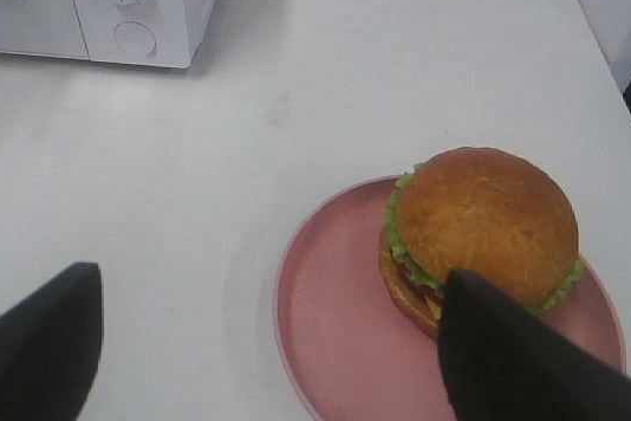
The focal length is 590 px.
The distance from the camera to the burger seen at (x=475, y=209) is thirty-two centimetres.
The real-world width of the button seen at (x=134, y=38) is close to four centimetres.
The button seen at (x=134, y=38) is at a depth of fifty-two centimetres.
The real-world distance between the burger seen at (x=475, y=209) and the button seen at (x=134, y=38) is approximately thirty-three centimetres.
